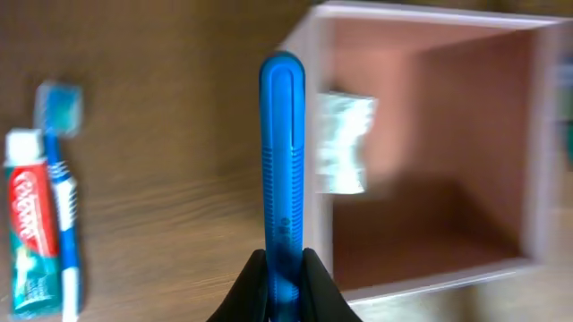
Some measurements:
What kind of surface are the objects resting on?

A brown wooden surface

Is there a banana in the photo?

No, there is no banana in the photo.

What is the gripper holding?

A long blue stick-like object

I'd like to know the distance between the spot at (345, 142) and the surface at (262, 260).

0.173 meters

